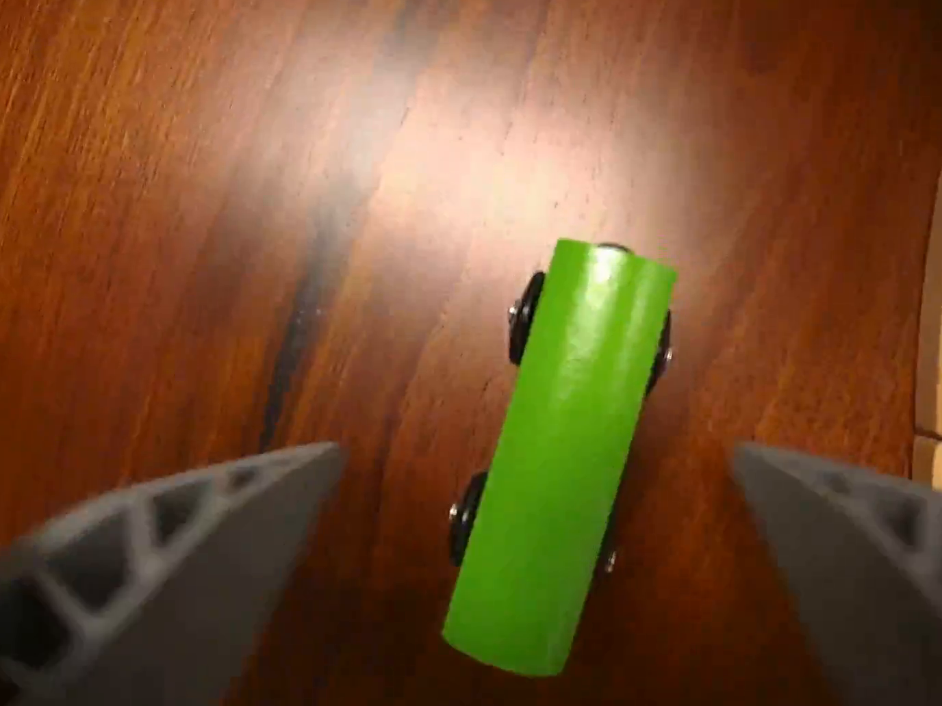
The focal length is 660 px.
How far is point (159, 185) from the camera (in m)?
0.15
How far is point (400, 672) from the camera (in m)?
0.14
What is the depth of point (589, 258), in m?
0.11
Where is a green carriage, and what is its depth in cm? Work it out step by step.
Position in the image: (557, 470)
Endpoints: (493, 666), (617, 246)
Apparent size = sqrt((617 - 493)^2 + (666 - 246)^2) = 438 px
True size: about 7.0 cm
Depth = focal length * true size / apparent size = 660 * 7.0 / 438 = 10.5 cm
